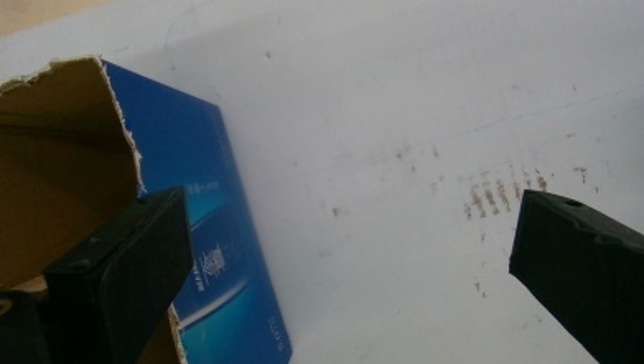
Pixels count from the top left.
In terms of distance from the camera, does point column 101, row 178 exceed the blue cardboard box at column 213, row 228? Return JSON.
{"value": true}
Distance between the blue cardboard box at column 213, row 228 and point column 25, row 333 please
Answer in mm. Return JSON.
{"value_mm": 201}
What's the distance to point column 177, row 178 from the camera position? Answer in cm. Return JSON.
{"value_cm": 21.6}
